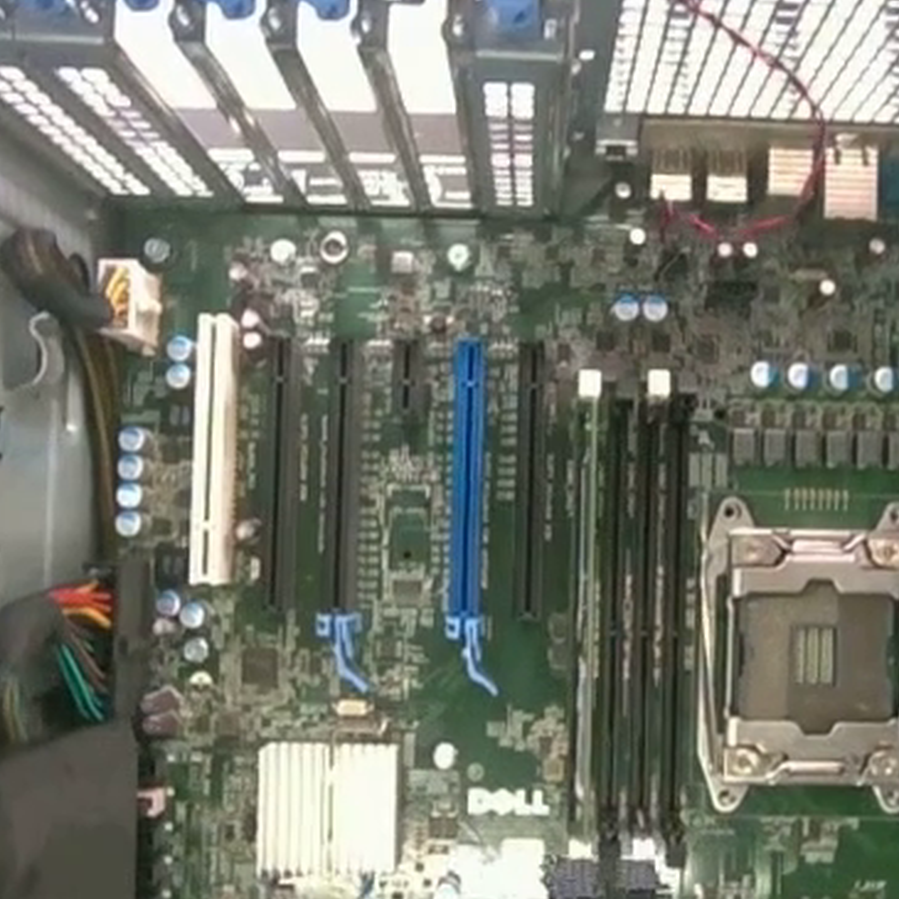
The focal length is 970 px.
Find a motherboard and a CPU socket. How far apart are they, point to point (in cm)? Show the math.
Motherboard: pixel (624, 533), depth: about 32.1 cm
CPU socket: pixel (816, 656), depth: about 32.1 cm
Offset in the image plane: about 7.5 cm
Depth offset = 32.1 - 32.1 = 0.0 cm
Total distance = sqrt(offset in the image plane^2 + depth offset^2) = sqrt(7.5^2 + 0.0^2) = 7.5 cm
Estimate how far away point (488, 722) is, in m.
0.320
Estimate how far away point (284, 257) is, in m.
0.322
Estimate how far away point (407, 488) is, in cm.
32.1
